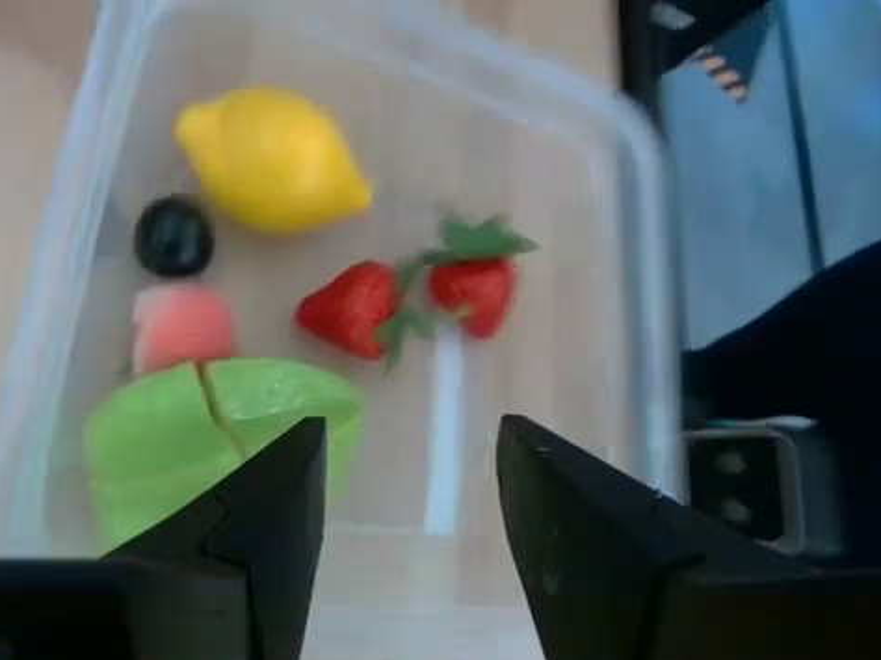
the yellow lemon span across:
4.3 cm
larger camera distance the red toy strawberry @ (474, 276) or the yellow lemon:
the red toy strawberry
